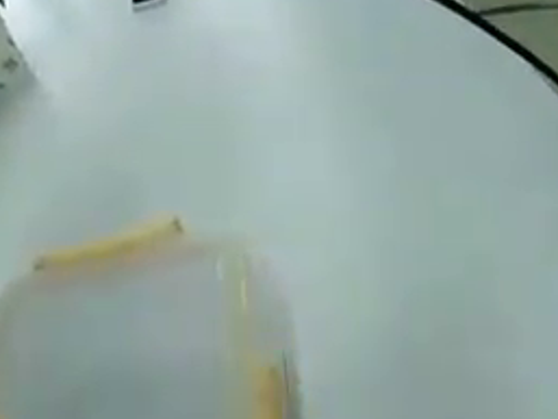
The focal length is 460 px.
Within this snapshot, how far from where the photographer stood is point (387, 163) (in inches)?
10.08

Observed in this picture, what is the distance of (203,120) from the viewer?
32.3 cm

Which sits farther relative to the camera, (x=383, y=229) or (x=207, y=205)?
(x=207, y=205)

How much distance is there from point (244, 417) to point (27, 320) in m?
0.15

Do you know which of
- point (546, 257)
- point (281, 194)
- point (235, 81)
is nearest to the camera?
point (546, 257)

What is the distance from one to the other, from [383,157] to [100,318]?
0.18 m

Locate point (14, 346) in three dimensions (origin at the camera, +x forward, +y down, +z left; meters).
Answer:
(0.231, 0.080, 0.156)

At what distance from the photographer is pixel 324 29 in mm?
367

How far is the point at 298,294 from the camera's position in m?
0.22

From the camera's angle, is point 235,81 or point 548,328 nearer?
point 548,328

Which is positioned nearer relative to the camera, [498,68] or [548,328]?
[548,328]

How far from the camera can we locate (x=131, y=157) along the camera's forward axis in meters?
0.32

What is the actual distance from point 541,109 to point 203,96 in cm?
24.5

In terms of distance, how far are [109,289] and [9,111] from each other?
1.054ft

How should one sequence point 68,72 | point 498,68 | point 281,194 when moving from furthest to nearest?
point 68,72, point 498,68, point 281,194

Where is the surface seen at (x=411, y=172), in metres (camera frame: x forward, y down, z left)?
(0.248, -0.021, -0.074)

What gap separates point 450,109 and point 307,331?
168 millimetres

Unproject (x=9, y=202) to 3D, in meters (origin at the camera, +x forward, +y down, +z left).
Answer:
(0.326, -0.010, 0.215)

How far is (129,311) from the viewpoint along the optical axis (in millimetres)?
231

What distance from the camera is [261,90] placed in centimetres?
33.0

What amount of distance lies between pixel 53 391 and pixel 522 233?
0.840 feet

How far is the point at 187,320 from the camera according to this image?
8.65 inches

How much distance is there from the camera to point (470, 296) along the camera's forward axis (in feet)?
0.64
